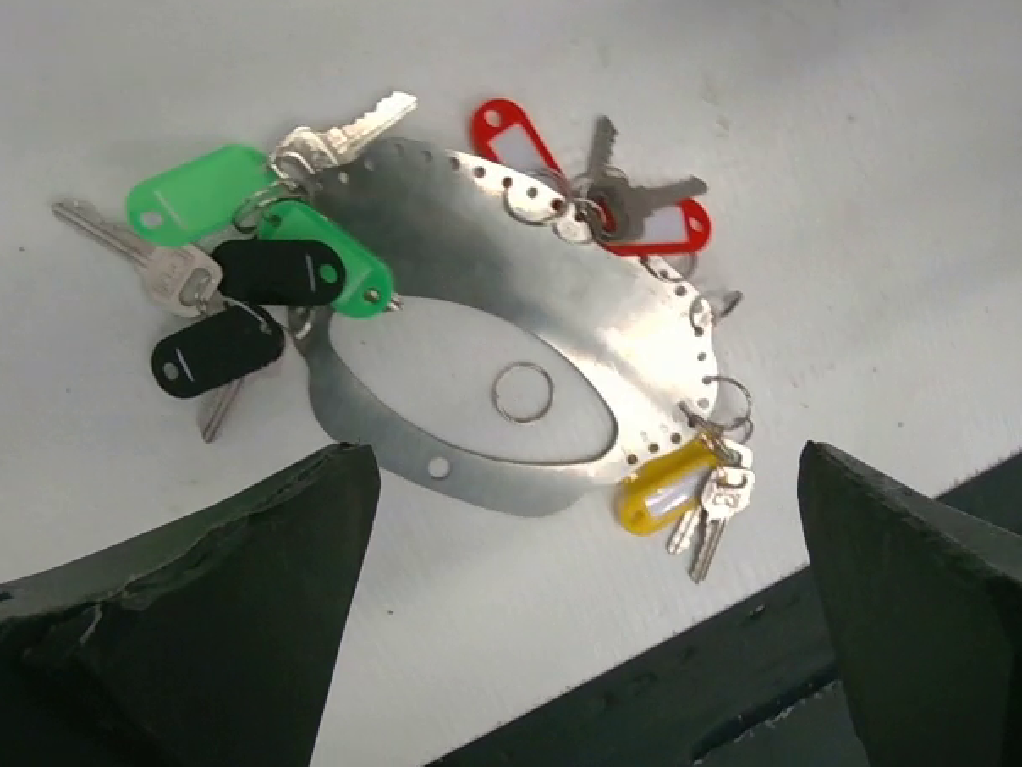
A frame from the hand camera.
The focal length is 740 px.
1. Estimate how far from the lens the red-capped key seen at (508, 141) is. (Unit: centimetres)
26.3 centimetres
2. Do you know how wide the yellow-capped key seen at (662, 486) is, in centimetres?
2.5 centimetres
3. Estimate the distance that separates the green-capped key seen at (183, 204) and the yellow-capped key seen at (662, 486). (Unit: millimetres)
199 millimetres
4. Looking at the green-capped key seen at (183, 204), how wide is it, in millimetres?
23 millimetres
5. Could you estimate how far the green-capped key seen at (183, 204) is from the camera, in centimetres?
23.3 centimetres
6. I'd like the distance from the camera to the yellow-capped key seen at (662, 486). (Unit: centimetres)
29.8 centimetres
